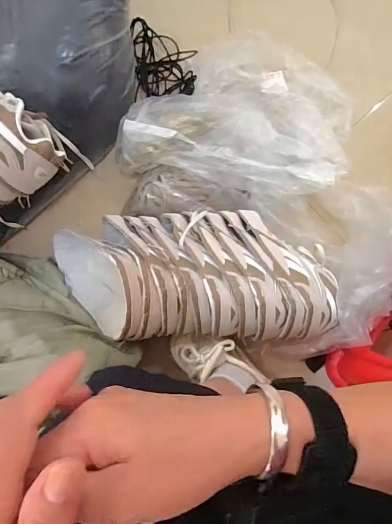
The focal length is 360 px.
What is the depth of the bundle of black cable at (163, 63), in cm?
71.2
